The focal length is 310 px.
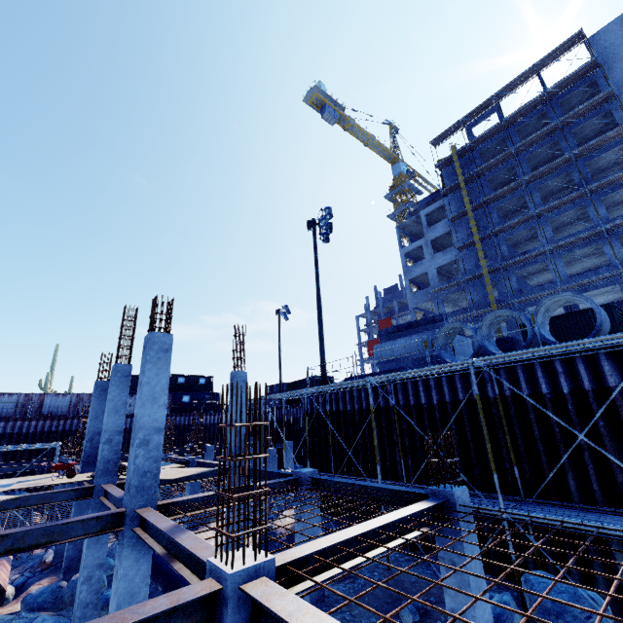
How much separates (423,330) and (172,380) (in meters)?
35.1

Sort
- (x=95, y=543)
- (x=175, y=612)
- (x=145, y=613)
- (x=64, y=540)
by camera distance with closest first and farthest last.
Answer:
(x=145, y=613) → (x=175, y=612) → (x=64, y=540) → (x=95, y=543)

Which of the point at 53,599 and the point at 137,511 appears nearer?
the point at 137,511

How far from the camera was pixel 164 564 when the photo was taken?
420 inches

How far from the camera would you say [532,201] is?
31.8m

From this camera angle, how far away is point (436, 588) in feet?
29.4

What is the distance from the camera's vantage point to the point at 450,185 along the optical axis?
37688 millimetres

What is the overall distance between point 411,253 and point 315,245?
2807 cm

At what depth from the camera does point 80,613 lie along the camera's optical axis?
9.42 m

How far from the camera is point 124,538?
6762 millimetres

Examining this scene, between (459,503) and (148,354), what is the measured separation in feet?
26.4

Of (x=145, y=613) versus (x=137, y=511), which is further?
(x=137, y=511)

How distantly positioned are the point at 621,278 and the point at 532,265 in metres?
6.61

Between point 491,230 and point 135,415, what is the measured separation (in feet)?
119

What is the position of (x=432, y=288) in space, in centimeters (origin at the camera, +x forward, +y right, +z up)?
(3903, 1519, 287)

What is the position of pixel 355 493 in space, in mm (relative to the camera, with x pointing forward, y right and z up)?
(7914, 1125, -4612)

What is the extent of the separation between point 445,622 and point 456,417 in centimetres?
550

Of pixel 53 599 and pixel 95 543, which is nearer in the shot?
pixel 95 543

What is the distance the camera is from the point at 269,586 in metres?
3.39

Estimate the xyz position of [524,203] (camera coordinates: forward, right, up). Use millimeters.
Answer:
(35219, 24048, 12161)

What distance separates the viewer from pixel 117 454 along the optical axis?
11.1 metres

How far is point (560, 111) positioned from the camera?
31500 millimetres

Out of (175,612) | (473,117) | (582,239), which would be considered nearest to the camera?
(175,612)
